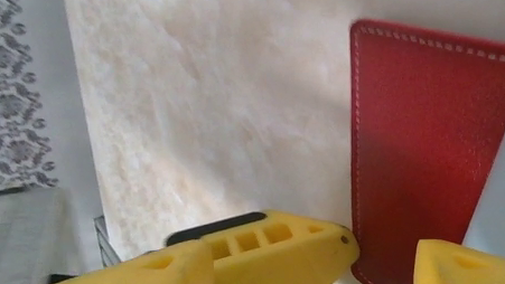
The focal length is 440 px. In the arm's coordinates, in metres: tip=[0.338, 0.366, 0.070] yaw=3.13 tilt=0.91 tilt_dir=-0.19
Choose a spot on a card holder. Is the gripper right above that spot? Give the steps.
Card holder: at (435, 147)
Going straight down, the gripper lands at: (462, 182)
Offset right in the picture ~ -0.011 m
Offset up in the picture ~ 0.007 m
Picture right, in the arm's axes = (cos(yaw), sin(yaw)) = (cos(3.13), sin(3.13)) = (-1.000, 0.012)
Picture up, in the arm's axes = (-sin(yaw), cos(yaw)) = (-0.012, -1.000)
Move = offset right * picture right + offset up * picture up = -0.011 * (-1.000, 0.012) + 0.007 * (-0.012, -1.000) = (0.011, -0.007) m
New position = tip + move = (0.338, 0.366) + (0.011, -0.007) = (0.349, 0.359) m
Distance to move = sqrt(0.011**2 + (-0.007)**2) = 0.013 m
Lined up (within 0.02 m)? 0.013 < 0.02, so yes
